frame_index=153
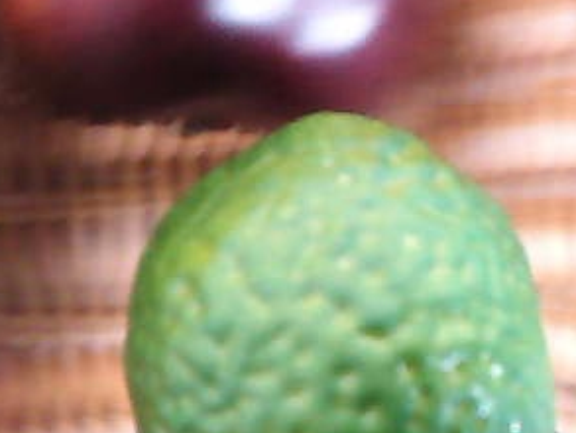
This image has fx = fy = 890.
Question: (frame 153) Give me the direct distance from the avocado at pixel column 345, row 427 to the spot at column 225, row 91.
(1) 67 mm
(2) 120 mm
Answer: 1

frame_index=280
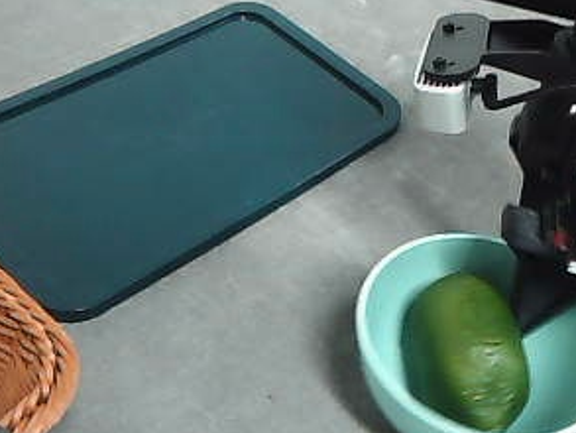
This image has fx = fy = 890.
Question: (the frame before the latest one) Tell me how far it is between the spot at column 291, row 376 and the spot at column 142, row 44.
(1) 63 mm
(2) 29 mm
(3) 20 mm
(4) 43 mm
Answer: 1

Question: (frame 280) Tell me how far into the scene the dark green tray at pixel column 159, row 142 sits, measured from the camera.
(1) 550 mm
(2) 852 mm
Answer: 1

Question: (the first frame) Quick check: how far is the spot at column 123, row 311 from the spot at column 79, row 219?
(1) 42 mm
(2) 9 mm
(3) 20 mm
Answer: 3

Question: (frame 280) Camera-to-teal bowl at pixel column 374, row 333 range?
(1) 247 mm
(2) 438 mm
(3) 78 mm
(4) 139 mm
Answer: 2

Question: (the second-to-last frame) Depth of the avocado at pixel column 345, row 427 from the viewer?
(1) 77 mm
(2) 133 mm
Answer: 1

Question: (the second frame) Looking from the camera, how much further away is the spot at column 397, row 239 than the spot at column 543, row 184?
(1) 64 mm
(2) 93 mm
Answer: 2

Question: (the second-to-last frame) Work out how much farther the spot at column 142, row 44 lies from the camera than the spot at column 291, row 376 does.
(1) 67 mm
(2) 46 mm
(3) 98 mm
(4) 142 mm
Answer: 2

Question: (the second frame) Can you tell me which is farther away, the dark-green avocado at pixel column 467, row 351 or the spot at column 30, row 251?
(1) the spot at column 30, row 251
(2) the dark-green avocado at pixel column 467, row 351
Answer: 1

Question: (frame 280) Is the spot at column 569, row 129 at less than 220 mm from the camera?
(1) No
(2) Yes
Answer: 1

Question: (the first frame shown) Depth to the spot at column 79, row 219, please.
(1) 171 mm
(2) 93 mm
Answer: 1

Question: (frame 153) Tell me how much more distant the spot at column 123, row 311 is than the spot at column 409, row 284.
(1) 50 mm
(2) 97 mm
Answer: 2

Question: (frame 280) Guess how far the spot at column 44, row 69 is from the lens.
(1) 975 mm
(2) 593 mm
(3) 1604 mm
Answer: 2

